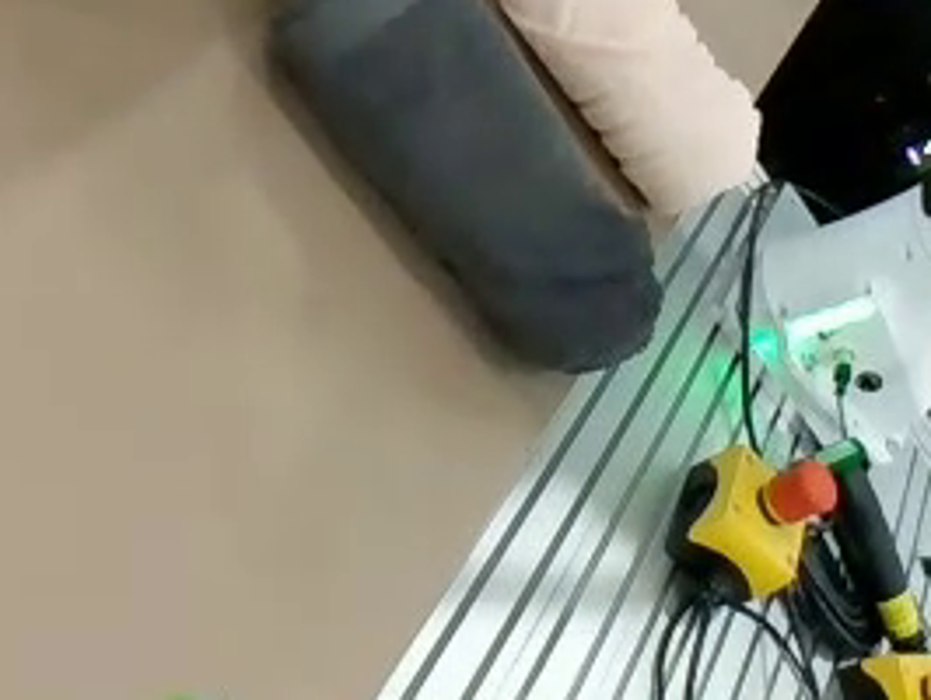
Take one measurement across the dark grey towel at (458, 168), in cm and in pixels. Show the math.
Actual span ≈ 7.6 cm
Opposite edges: (401, 217), (546, 96)
Span in the image = sqrt((546 - 401)^2 + (217 - 96)^2) = 189 px
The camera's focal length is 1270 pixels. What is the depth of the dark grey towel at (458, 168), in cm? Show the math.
Depth = focal length * actual span / span in the image = 1270 * 7.6 / 189 = 51.1 cm
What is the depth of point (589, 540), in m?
0.776
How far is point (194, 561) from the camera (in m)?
0.392
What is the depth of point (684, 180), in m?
0.654
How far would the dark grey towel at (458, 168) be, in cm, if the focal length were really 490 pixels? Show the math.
Depth = focal length * actual span / span in the image = 490 * 7.6 / 189 = 19.7 cm
